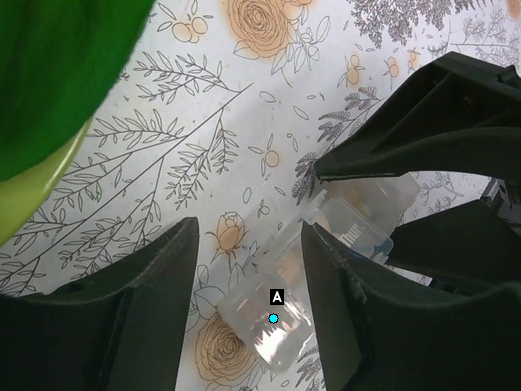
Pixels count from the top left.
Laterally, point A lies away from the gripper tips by 1 centimeter to the right.
